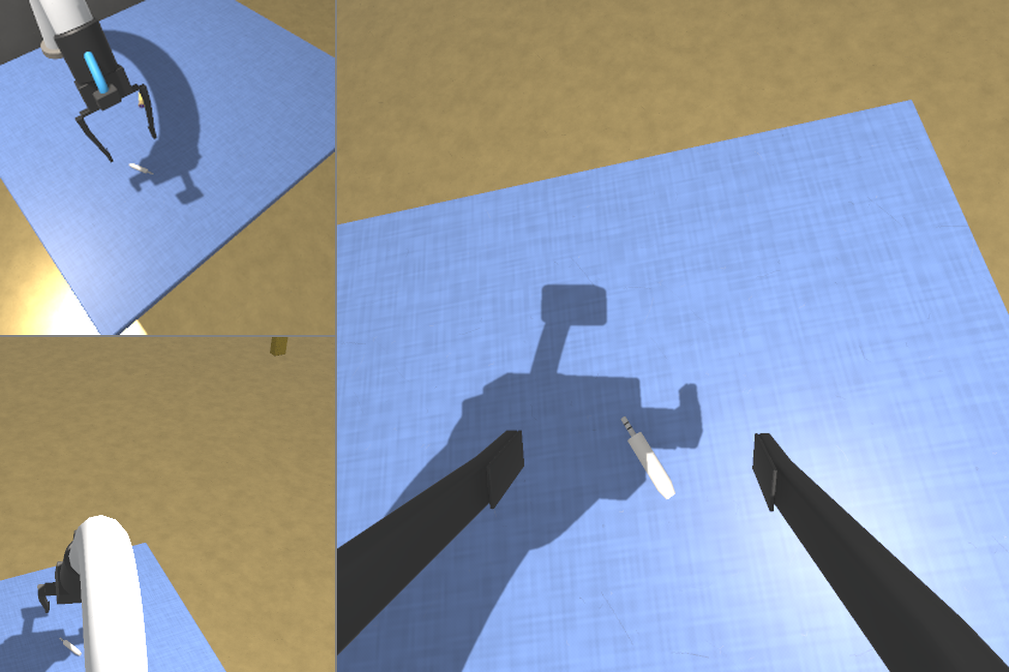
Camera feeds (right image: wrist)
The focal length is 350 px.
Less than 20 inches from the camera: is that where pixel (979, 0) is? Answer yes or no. no
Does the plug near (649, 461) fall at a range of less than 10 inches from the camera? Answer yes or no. yes
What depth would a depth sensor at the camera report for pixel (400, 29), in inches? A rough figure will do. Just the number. 55
